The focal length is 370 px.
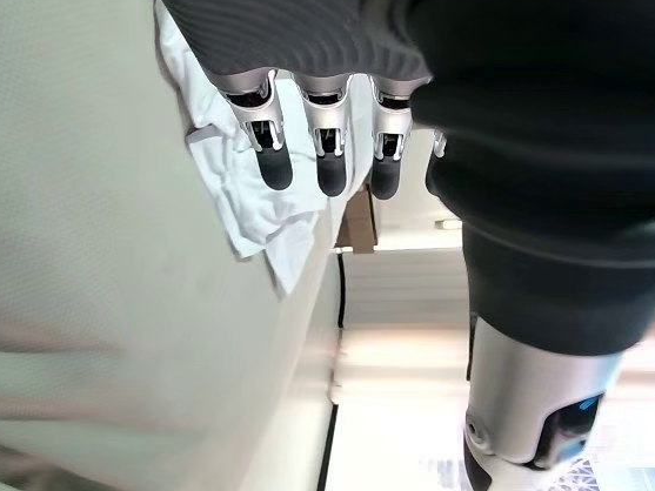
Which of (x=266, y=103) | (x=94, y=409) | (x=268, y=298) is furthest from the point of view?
(x=268, y=298)

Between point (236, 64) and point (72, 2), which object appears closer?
point (236, 64)

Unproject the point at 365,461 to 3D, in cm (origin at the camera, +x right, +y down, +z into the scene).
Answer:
(23.2, 131.1, 212.5)

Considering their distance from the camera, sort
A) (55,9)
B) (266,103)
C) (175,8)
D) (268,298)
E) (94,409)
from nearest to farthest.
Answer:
(175,8), (266,103), (55,9), (94,409), (268,298)

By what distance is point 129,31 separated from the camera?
0.263 m

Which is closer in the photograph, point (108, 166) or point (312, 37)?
point (312, 37)

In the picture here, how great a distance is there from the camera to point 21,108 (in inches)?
8.50

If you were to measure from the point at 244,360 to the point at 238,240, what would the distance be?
136 mm

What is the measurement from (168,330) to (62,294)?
0.083 meters

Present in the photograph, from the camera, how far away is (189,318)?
12.88 inches

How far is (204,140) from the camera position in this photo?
1.069ft

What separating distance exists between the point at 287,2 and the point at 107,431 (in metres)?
0.362

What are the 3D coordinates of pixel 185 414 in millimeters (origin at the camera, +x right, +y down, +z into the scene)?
(-133, 159, 344)

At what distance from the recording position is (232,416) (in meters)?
0.398

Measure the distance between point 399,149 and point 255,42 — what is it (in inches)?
3.33

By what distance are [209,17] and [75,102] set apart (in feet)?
0.690

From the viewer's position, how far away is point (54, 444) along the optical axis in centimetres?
30.0

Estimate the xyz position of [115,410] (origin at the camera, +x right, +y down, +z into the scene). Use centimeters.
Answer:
(-17.3, 13.7, 30.6)

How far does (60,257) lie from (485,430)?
0.267 meters

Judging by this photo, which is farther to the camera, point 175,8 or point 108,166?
point 108,166

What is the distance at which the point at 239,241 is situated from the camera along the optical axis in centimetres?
37.1

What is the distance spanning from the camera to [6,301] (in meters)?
0.237

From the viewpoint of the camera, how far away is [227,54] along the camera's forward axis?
88 mm
